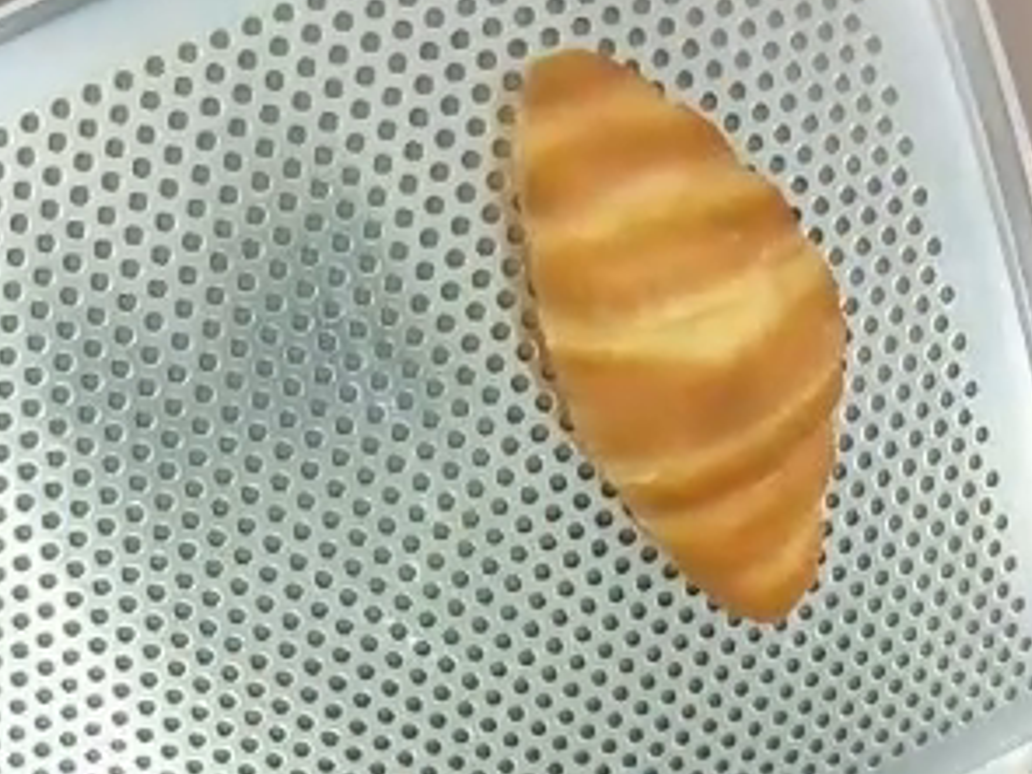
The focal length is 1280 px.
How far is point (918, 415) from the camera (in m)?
0.33
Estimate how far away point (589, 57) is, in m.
0.27
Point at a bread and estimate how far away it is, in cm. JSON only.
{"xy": [680, 327], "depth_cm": 26.7}
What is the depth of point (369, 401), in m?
0.31
